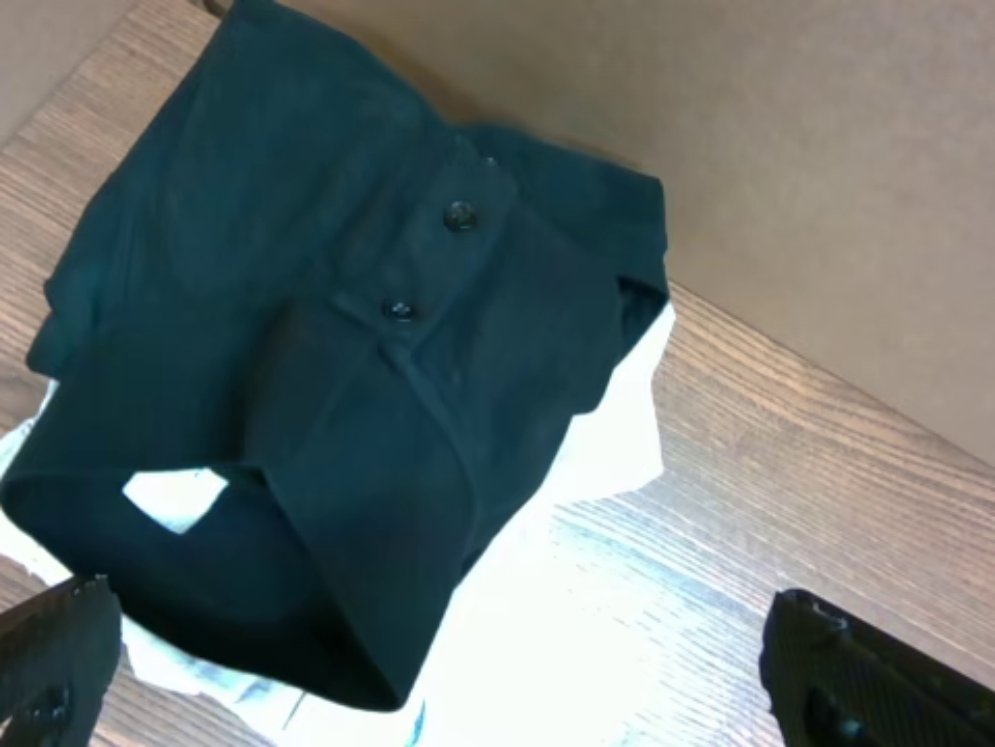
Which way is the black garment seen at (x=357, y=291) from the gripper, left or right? Relative to the gripper, the black garment seen at (x=357, y=291) is on the left.
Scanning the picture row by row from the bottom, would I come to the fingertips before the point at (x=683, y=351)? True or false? True.
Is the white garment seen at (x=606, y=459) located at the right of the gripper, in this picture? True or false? True
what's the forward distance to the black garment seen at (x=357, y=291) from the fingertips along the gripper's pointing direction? Depth-wise, along the approach, the black garment seen at (x=357, y=291) lies in front of the fingers by 140 mm.
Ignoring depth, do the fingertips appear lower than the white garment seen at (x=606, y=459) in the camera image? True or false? True.
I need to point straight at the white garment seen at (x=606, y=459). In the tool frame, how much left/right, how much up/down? The sideways and vertical offset from the gripper's axis to the white garment seen at (x=606, y=459) is 79 mm right and 110 mm down.
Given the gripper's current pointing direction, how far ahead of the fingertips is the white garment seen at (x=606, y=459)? Moving straight along its axis, the tool tip reaches the level of the white garment seen at (x=606, y=459) after 207 mm.
